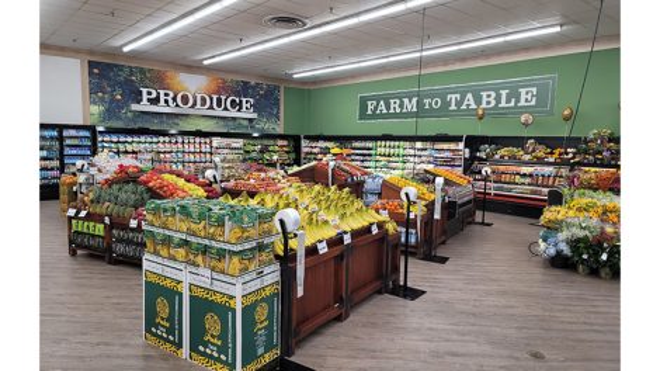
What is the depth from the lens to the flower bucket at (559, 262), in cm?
581.6
